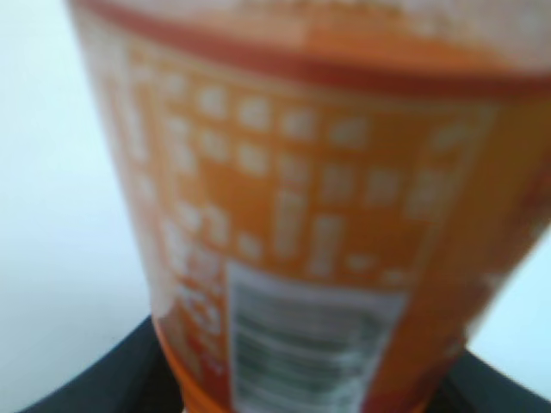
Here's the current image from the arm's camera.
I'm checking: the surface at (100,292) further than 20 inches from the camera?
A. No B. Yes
A.

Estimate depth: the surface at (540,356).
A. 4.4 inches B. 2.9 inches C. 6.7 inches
C.

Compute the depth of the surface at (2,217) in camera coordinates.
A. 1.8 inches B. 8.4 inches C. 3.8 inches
B.

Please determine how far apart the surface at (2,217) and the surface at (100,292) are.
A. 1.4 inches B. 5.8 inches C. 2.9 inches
C.

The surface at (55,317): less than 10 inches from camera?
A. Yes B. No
A.

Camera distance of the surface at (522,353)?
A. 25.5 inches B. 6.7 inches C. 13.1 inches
B.

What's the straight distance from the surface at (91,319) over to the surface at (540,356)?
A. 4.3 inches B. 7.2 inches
B.

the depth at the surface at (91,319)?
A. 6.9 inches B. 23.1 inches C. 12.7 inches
A.

